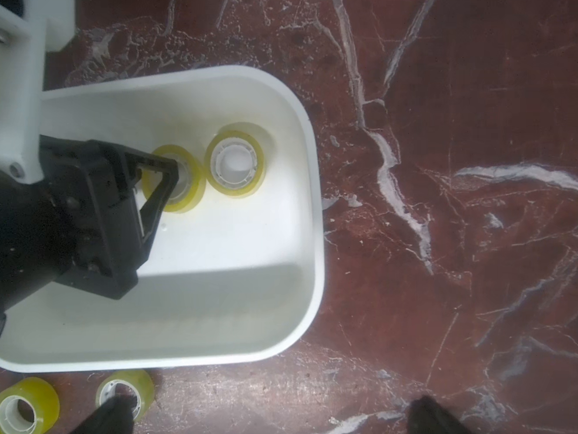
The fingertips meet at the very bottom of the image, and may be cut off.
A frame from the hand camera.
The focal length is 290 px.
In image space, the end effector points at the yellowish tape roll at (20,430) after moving down.
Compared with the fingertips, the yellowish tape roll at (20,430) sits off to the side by 8 inches to the left.
